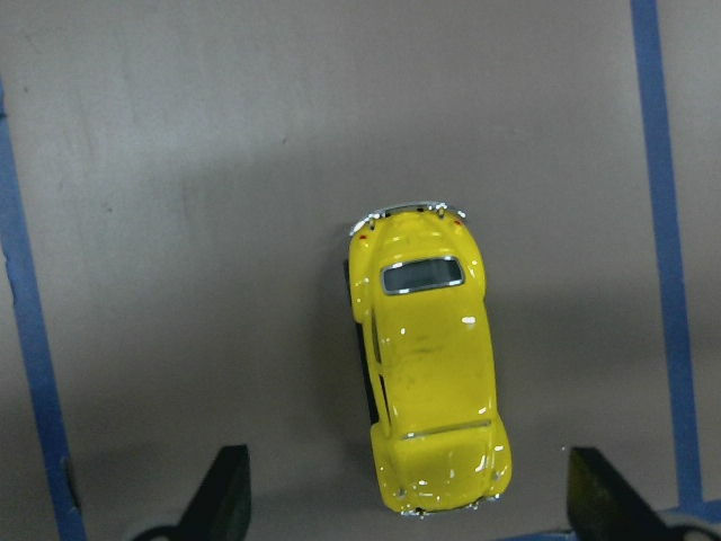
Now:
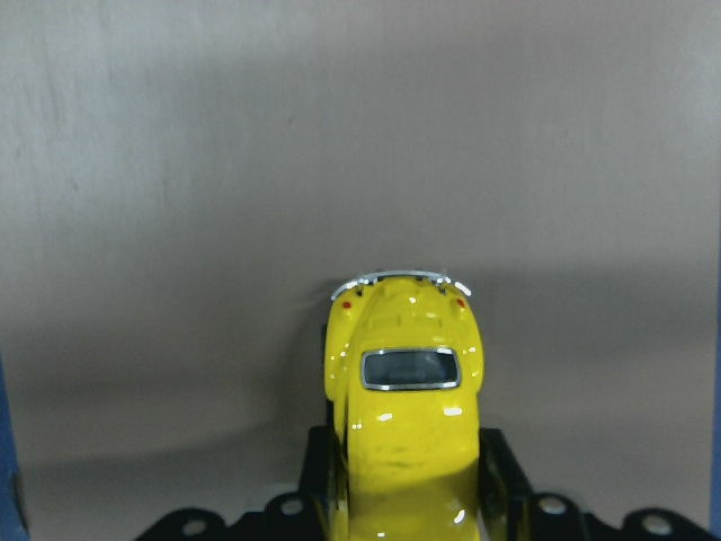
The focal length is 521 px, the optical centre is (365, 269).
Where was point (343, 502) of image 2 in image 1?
on the gripper
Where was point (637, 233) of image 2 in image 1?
[584, 201]
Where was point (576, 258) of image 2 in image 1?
[534, 226]
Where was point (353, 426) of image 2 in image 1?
moved
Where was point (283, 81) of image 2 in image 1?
[269, 97]
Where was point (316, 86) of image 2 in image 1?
[297, 98]
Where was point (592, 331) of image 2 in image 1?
[555, 290]
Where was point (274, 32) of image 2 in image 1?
[258, 56]
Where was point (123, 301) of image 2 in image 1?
[145, 297]
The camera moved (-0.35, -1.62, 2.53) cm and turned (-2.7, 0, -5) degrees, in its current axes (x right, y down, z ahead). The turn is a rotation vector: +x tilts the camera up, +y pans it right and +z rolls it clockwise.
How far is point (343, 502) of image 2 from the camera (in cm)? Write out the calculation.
Match in image 1: it moves with the camera, so can't triangulate
Estimated depth ≈ 11.9 cm
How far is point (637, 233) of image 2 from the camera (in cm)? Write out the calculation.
Match in image 1: (584, 201)
Lens distortion: small
With the camera's turn undone = (584, 201) rotated by (2.7, 0, 5) degrees = (592, 195)
Parallax in x = 592 - 637 = -45 px
Pixels from centre = 592 - 365 = 227 px
Depth = (focal length * move right - pixels from centre * move ahead) / parallax = (521 * (-0.35) - 227 * 2.53) / (-45) = (-182.35 - 574.31) / (-45) = -756.66 / (-45) = 16.8 cm
